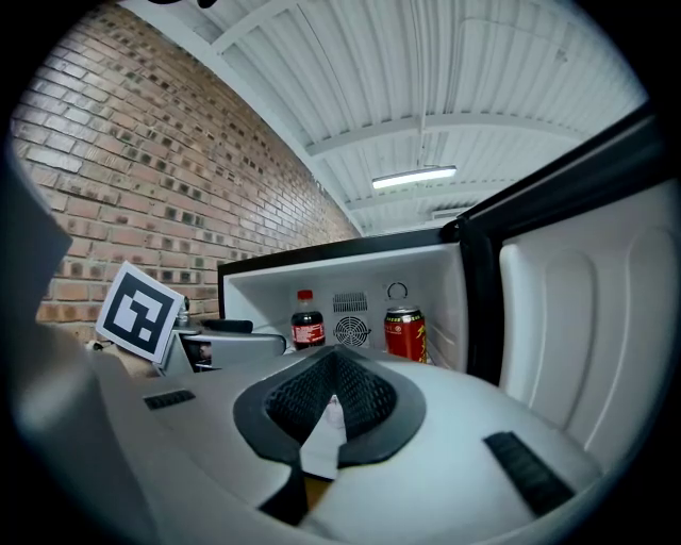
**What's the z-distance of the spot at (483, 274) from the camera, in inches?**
4.5 inches

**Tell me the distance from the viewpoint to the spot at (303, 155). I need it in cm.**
142.5 centimetres

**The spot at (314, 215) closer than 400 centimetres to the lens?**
yes

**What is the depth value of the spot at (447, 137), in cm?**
140.7 centimetres

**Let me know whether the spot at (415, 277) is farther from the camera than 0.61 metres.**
no

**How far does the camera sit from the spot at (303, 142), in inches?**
60.3 inches

